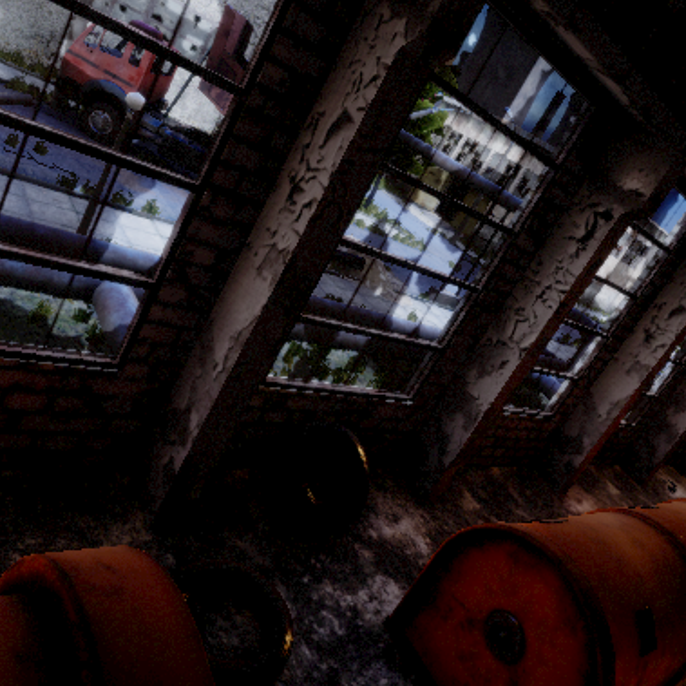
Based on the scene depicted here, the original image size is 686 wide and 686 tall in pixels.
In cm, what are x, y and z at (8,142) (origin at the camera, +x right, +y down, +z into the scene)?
(-830, -511, 1534)

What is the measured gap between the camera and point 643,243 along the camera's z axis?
53.5 m

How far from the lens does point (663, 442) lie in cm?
1500

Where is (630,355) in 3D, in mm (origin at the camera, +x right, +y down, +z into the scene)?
(6061, 259, 11537)

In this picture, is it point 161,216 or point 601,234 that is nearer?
point 601,234

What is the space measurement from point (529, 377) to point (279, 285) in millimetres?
13155

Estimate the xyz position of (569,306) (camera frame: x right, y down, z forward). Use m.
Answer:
(3.40, -0.54, 8.27)

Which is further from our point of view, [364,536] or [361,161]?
[364,536]

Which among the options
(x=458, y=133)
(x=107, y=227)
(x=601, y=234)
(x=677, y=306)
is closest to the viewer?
(x=601, y=234)

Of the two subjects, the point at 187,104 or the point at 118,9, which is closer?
the point at 187,104

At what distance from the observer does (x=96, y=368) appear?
240 inches

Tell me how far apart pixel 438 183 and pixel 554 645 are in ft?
169

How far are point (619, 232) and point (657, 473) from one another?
39.3ft

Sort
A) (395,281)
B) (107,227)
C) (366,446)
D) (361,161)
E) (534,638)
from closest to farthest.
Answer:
(361,161) < (534,638) < (366,446) < (107,227) < (395,281)

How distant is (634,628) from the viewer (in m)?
5.58

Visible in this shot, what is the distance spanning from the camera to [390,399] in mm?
8814

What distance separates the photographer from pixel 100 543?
20.3 ft

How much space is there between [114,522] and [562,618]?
4.58 metres

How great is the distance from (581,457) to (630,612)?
6843 mm

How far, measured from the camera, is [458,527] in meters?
9.42

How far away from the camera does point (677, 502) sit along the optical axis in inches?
378

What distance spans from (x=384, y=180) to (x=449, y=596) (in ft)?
182

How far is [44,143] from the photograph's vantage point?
1701 cm
